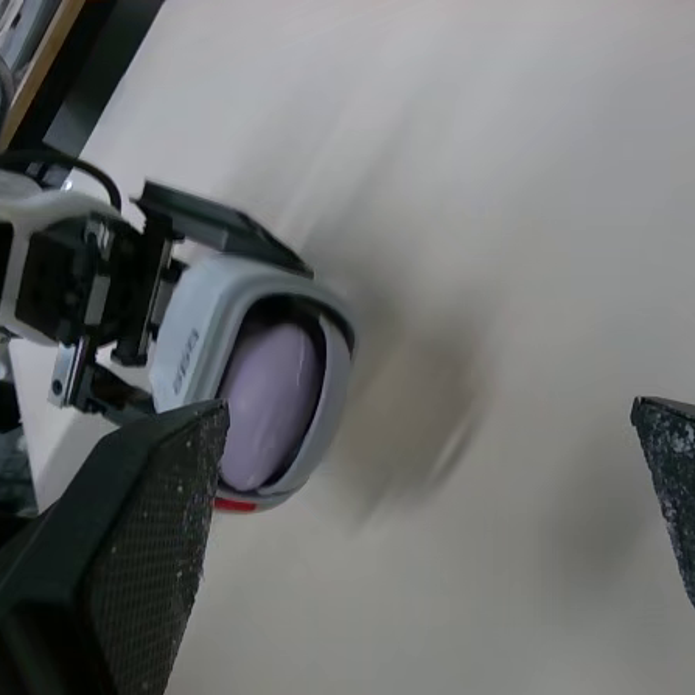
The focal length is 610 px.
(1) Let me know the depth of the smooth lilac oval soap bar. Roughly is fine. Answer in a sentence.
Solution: The smooth lilac oval soap bar is at a depth of 7 in.
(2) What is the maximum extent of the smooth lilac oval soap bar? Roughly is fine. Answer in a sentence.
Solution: Measured end to end, the smooth lilac oval soap bar is approximately 2 in.
